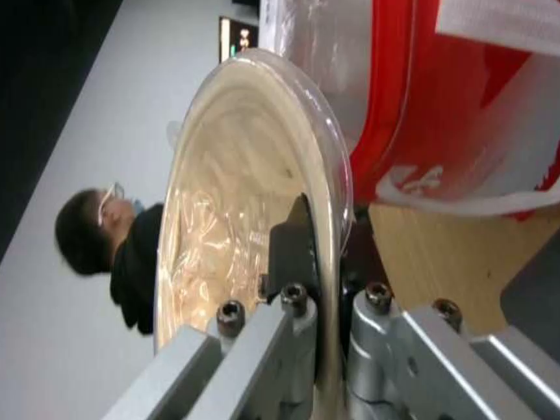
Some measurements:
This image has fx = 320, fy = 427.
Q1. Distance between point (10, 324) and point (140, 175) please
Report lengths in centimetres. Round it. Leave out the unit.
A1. 155

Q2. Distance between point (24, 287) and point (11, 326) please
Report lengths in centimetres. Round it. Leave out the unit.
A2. 28

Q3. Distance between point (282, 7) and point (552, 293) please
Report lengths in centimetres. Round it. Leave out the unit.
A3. 40

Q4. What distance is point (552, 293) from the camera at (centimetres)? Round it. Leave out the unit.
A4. 35

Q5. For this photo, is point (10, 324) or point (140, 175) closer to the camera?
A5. point (10, 324)

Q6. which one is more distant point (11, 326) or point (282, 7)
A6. point (11, 326)

